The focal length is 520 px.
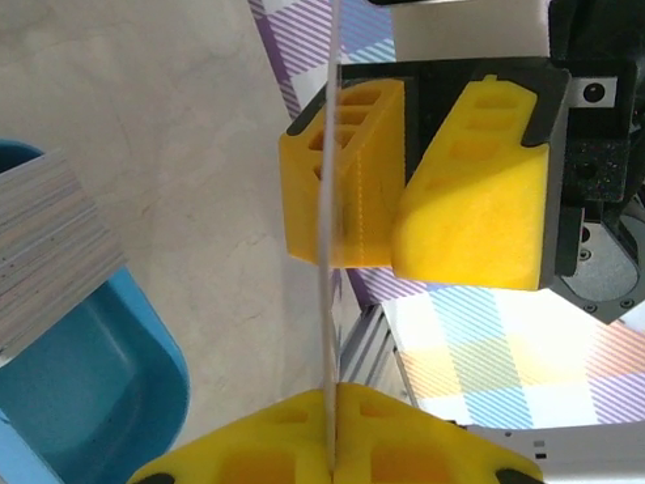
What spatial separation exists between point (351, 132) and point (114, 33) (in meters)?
0.342

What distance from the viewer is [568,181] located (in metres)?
0.156

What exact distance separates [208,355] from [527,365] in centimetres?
52.1

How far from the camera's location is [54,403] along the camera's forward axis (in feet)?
0.928

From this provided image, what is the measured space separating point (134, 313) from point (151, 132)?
0.532ft

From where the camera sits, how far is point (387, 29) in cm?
64.3

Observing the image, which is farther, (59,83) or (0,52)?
(59,83)

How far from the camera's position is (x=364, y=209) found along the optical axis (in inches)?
4.82

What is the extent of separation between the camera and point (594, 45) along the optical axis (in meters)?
0.199

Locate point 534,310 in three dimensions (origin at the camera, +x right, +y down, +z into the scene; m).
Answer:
(0.295, 0.095, 0.715)

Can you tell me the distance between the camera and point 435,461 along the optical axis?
0.231 feet

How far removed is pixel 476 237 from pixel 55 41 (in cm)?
34.4

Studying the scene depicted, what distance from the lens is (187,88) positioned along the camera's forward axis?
0.463 metres

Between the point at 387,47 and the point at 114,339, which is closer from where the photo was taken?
the point at 114,339

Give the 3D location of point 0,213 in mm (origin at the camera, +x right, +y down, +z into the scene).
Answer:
(-139, -12, 221)

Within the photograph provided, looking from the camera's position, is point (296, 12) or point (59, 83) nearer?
point (59, 83)

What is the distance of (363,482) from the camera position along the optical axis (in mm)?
62

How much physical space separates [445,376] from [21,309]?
2.225 ft

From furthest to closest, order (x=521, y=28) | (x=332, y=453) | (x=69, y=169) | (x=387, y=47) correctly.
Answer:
(x=387, y=47)
(x=69, y=169)
(x=521, y=28)
(x=332, y=453)

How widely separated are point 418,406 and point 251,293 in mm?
455

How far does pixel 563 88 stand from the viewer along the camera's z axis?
0.414ft

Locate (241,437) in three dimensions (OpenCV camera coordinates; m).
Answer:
(-0.011, 0.027, 0.073)

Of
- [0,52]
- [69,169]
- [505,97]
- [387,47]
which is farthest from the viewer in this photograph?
[387,47]
